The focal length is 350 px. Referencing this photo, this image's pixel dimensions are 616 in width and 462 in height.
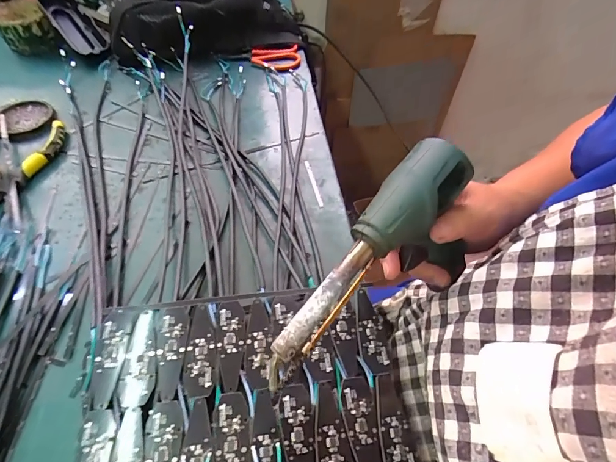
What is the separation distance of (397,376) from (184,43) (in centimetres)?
48.4

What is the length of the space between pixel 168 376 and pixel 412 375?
0.627 ft

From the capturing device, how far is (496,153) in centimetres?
101.2

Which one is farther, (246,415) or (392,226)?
(246,415)

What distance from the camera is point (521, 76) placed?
79.9cm

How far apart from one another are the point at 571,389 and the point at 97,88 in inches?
22.19

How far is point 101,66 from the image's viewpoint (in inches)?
18.74

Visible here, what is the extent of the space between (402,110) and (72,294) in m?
0.814

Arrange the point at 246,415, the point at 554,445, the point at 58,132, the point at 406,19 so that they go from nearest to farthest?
the point at 554,445, the point at 246,415, the point at 58,132, the point at 406,19

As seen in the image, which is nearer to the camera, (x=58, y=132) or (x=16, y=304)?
(x=16, y=304)

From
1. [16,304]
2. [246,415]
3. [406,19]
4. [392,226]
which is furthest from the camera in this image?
[406,19]

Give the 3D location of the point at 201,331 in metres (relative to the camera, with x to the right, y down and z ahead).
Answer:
(-0.082, 0.077, 0.275)

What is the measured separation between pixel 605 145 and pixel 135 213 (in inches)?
15.58

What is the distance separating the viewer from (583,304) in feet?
0.599

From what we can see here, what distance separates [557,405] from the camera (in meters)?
0.155

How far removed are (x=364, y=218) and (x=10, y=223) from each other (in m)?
0.338

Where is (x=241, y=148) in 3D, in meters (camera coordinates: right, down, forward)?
(-0.079, -0.098, 0.414)

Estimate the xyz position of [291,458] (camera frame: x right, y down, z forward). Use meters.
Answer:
(-0.011, 0.146, 0.232)

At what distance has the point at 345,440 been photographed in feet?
0.790

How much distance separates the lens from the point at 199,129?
43.5 cm

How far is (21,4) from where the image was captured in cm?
50.8

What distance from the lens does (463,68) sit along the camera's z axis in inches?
32.03

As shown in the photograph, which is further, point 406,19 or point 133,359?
point 406,19
